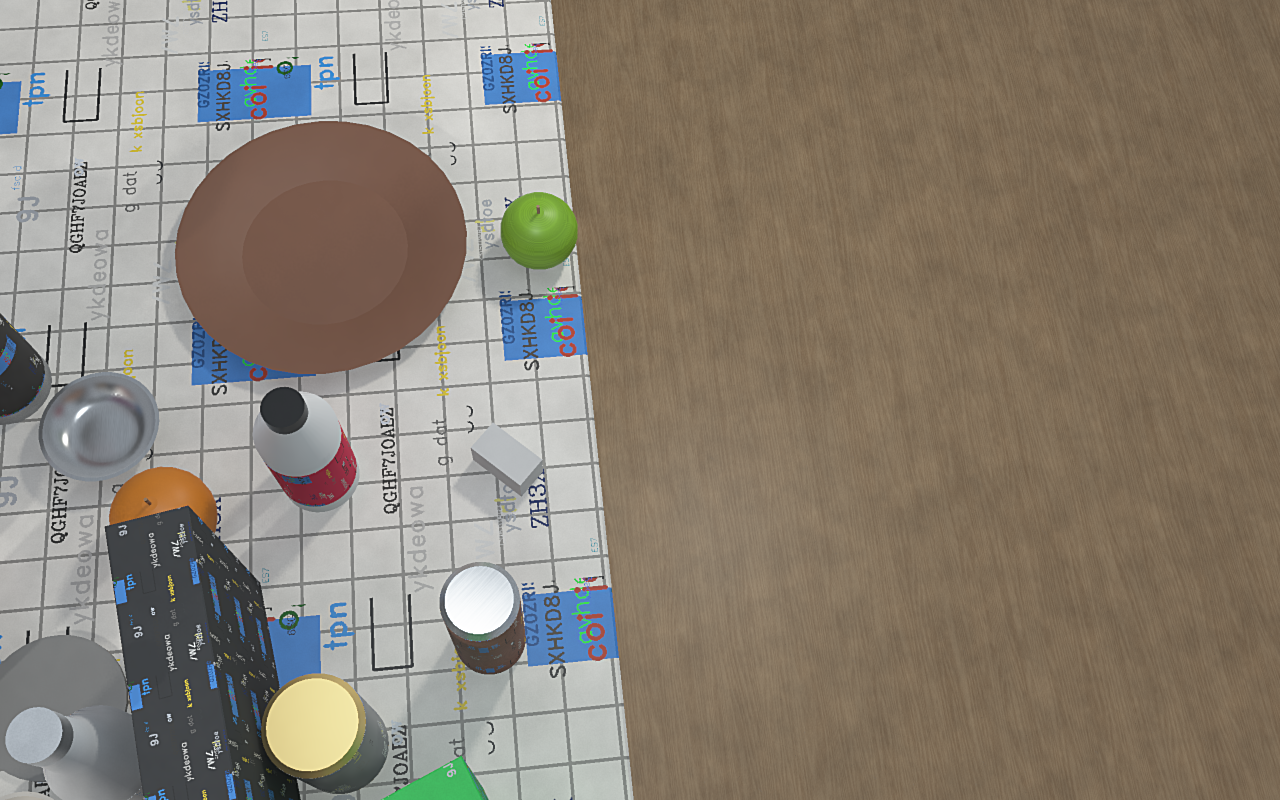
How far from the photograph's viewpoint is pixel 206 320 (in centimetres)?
102.0

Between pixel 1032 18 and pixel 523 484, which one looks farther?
pixel 1032 18

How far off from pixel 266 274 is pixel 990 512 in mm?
1306

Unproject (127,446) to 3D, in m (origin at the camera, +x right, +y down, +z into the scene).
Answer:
(-0.402, 0.036, 0.991)

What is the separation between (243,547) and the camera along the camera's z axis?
97.0 centimetres

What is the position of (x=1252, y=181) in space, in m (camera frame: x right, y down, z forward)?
(1.092, -0.390, 2.253)

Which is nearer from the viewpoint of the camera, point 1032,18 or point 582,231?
point 582,231

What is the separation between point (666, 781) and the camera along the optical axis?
5.945 ft

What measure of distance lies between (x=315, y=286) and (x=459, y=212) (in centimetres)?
13.5

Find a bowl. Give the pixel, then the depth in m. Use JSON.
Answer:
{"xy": [98, 426], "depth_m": 0.996}

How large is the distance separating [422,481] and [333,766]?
0.261m

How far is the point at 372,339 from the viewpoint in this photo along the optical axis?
3.368 feet

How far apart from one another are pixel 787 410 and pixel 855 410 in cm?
11.1

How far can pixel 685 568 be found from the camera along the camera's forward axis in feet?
6.336

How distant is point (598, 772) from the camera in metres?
0.921

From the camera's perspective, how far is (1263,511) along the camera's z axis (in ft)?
6.617

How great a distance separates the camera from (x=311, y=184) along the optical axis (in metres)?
1.088

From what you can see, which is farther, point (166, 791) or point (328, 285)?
point (328, 285)
